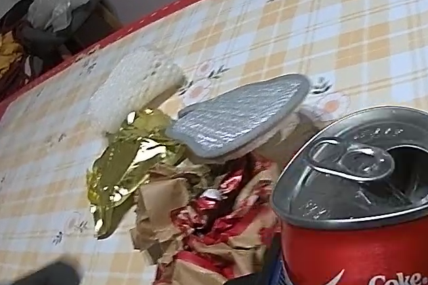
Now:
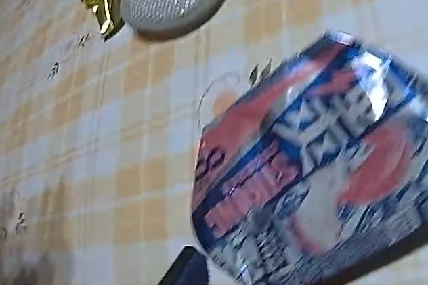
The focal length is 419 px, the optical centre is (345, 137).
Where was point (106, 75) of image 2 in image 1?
[93, 274]
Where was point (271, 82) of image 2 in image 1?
out of view
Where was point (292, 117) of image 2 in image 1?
out of view
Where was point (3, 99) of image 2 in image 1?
[18, 232]
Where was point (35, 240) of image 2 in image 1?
out of view
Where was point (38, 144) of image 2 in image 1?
out of view
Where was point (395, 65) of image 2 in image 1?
out of view
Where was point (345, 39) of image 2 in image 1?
out of view
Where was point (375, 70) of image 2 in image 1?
out of view
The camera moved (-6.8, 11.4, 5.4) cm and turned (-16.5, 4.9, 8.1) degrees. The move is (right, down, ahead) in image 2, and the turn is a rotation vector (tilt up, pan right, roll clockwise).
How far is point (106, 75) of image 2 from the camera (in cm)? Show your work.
In image 1: (93, 274)
Lens distortion: too large to triangulate
Depth ≈ 27.7 cm
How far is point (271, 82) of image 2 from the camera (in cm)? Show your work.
In image 1: out of view, so can't triangulate
Depth ≈ 17.3 cm
